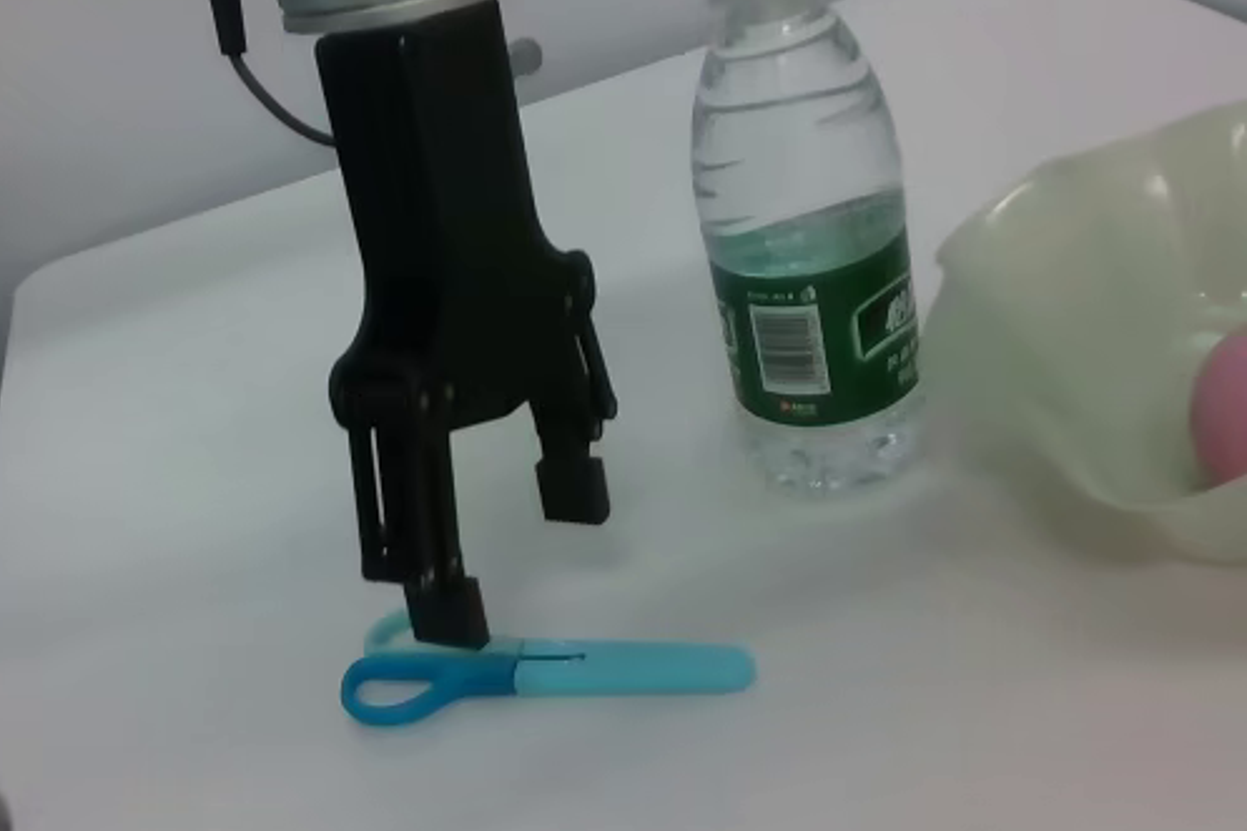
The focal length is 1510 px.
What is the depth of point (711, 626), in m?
0.449
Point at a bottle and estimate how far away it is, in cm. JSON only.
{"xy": [799, 267], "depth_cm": 44.3}
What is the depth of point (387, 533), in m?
0.400
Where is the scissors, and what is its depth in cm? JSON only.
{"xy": [543, 679], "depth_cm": 44.1}
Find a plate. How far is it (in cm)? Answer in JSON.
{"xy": [1110, 357], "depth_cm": 49.2}
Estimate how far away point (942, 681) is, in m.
0.409
